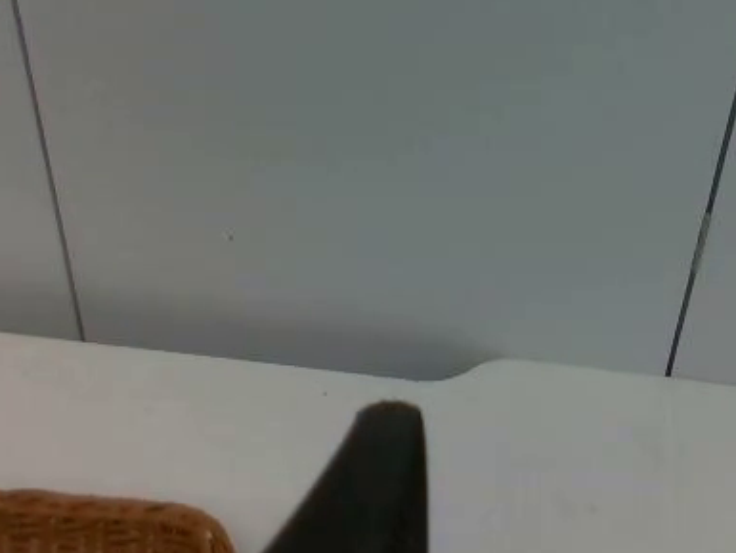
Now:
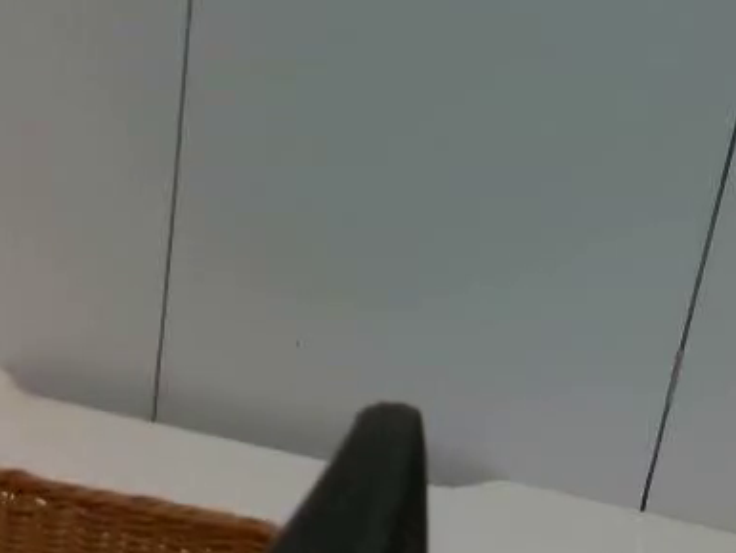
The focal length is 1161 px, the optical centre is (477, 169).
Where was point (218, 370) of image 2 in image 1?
[145, 275]
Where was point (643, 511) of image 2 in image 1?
[669, 377]
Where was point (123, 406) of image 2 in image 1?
[44, 318]
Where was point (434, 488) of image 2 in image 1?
[422, 386]
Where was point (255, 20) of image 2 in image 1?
out of view
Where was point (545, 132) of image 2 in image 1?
out of view
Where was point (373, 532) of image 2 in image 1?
on the gripper
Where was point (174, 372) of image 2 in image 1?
[94, 280]
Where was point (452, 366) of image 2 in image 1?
[425, 253]
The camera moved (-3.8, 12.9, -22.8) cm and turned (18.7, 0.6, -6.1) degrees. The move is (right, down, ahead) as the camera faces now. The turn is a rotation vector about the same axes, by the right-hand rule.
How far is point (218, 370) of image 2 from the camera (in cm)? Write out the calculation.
Same point in image 1: (145, 275)
Lens distortion: small
Corrected for the turn = (145, 275) rotated by (-18.7, -0.6, 6.1) degrees = (72, 642)
Parallax in y = 642 − 370 = 272 px
Pixels from centre = 642 − 169 = 473 px
Depth = (focal length × move down − pixels from centre × move ahead) ÷ parallax = (1161 × 12.9 − 473 × (-22.8)) ÷ 272 = (14976.9 − (-10784.4)) ÷ 272 = 25761.3 ÷ 272 = 94.7 cm
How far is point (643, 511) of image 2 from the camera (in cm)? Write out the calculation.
Same point in image 1: (669, 377)
Lens distortion: small
Corrected for the turn = (669, 377) rotated by (-18.7, -0.6, 6.1) degrees = (632, 830)
Parallax in y = 830 − 511 = 319 px
Pixels from centre = 830 − 169 = 661 px
Depth = (focal length × move down − pixels from centre × move ahead) ÷ parallax = (1161 × 12.9 − 661 × (-22.8)) ÷ 319 = (14976.9 − (-15070.8)) ÷ 319 = 30047.7 ÷ 319 = 94.2 cm
